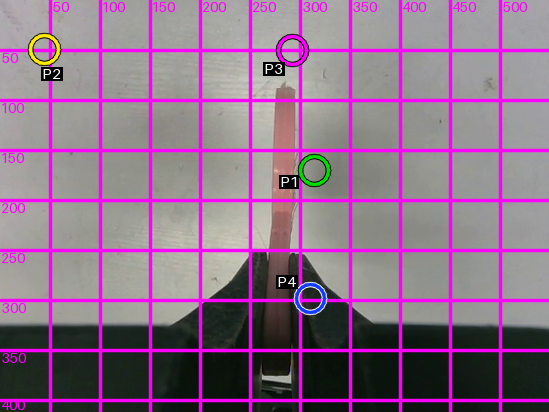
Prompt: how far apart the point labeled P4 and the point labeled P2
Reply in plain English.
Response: Estimated: 0.394 m.

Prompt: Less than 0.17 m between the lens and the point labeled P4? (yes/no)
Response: yes

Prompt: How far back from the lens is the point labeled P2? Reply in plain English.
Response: The camera is 0.367 m from the point labeled P2.

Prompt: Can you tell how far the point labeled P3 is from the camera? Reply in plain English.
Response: Roughly 0.343 m from the viewpoint.

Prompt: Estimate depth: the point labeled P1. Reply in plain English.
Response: Roughly 0.360 m.

